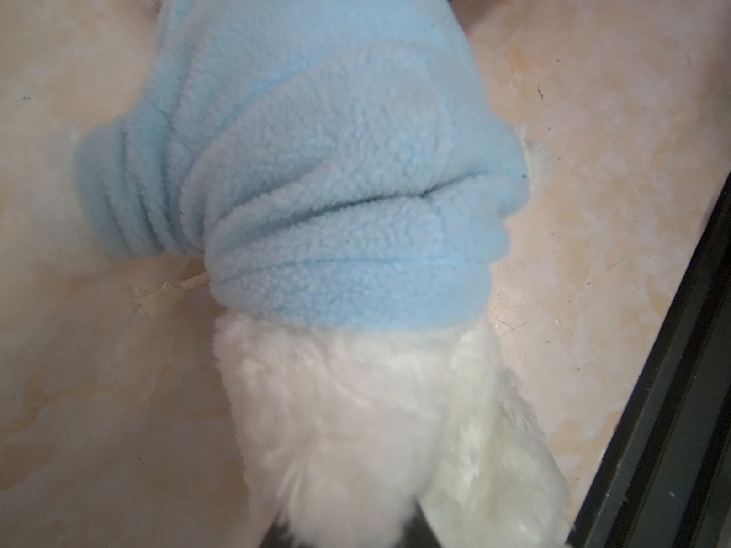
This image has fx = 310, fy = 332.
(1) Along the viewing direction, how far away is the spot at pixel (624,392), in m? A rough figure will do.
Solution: 0.18 m.
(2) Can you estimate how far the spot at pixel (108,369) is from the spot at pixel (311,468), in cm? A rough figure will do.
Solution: 13 cm.
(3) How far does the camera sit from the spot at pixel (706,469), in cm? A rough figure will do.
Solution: 18 cm.
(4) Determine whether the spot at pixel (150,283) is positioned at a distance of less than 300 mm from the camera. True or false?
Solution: True.
